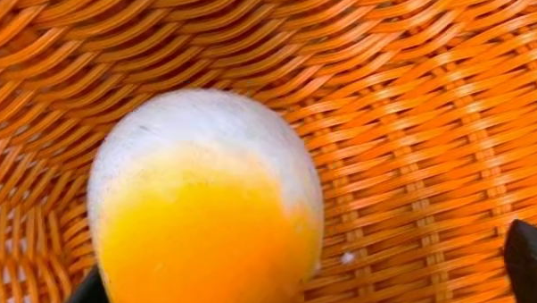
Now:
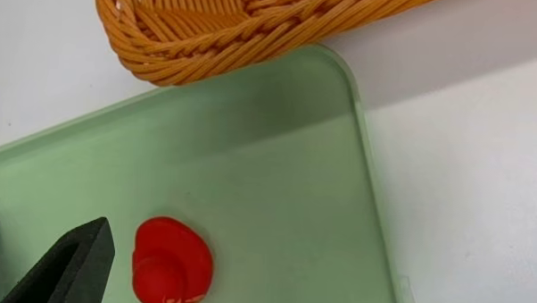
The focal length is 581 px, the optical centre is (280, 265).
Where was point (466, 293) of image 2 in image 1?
out of view
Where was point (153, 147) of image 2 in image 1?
out of view
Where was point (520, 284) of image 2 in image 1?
out of view
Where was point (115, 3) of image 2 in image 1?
out of view
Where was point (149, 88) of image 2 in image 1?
out of view
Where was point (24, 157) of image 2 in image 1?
out of view
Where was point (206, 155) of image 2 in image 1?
out of view
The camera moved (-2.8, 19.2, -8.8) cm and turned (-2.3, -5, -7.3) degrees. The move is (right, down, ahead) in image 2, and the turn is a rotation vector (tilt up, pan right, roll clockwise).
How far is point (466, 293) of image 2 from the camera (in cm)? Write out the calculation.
In image 1: out of view, so can't triangulate
Estimated depth: about 27.9 cm
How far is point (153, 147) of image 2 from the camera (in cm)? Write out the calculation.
In image 1: out of view, so can't triangulate
Estimated depth: about 33.9 cm
